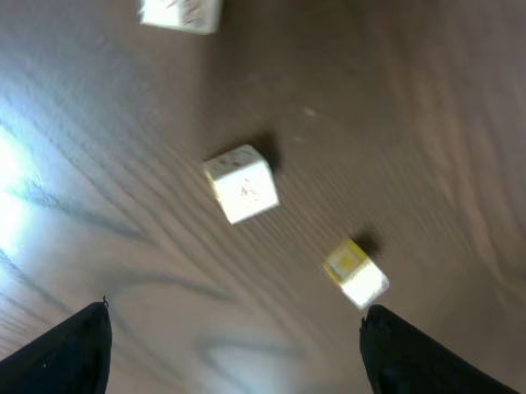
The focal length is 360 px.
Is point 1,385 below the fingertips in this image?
Yes
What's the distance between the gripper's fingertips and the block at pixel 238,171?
Roughly 4.1 inches
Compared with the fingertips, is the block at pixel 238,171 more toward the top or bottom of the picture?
Top
